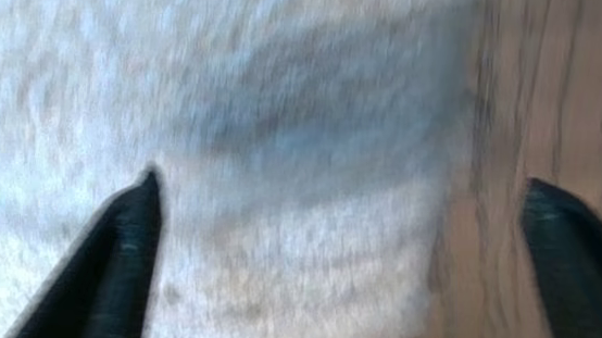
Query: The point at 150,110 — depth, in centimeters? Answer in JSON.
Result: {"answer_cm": 17.8}
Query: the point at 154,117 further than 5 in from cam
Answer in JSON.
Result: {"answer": true}
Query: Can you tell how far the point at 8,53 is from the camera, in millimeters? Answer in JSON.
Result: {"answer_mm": 163}
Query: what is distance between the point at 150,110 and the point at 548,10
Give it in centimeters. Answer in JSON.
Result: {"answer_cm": 9.7}
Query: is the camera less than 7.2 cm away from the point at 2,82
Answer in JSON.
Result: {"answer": false}
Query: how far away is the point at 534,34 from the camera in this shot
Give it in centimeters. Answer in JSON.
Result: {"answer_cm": 16.8}
